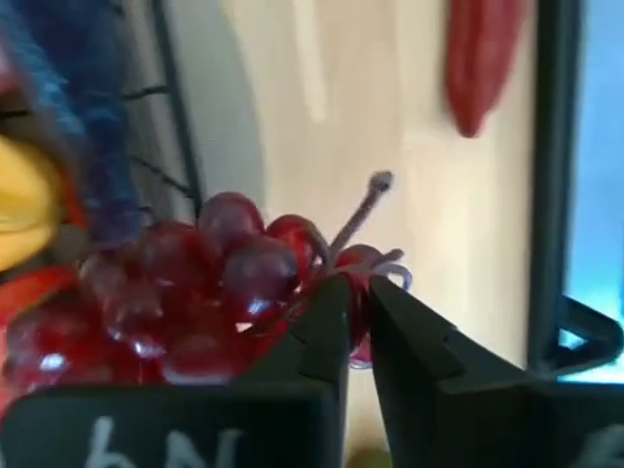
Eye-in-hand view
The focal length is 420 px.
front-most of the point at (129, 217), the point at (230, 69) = The point at (129, 217)
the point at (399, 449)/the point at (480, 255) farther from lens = The point at (480, 255)
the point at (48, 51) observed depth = 13 cm
